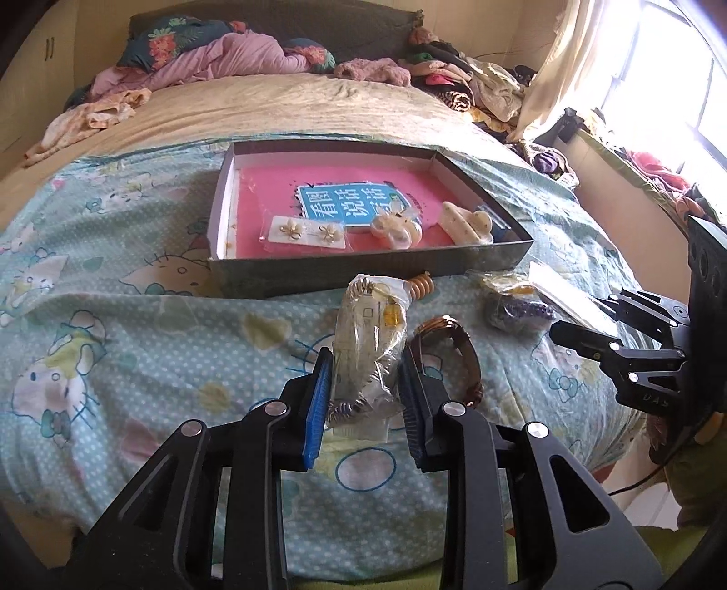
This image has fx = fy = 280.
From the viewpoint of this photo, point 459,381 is 7 inches away.
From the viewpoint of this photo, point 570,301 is 6 inches away.
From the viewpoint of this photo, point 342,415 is 4 inches away.
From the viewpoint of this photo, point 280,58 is 39 inches away.
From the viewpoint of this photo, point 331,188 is 12 inches away.
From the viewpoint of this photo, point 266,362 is 6 inches away.
